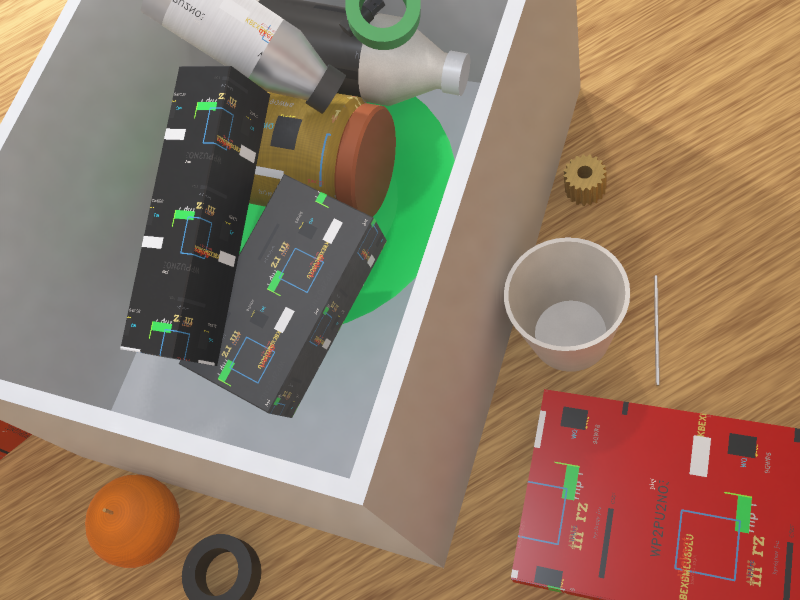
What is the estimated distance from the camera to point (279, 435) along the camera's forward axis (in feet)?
2.15

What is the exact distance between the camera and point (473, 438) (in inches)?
23.71

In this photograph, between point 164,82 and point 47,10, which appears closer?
point 164,82

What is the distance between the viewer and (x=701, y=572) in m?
0.54

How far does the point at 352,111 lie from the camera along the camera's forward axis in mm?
599

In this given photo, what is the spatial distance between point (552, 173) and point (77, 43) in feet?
1.17

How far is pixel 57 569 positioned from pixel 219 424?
0.521 feet

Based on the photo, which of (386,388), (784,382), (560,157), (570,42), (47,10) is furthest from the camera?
(47,10)

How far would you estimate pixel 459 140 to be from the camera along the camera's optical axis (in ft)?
2.39

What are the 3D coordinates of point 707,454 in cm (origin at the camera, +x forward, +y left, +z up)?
(57.0, -19.9, -10.0)

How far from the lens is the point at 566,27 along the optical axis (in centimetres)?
62.2

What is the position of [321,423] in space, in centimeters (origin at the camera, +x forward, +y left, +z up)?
(65.4, 5.8, -9.2)

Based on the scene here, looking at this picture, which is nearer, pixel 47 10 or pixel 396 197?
pixel 396 197

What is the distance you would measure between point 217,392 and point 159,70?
0.25m

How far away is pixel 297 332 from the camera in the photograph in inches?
20.91

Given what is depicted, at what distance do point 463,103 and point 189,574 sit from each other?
43.0 cm

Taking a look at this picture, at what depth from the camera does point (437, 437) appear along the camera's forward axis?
0.51 meters
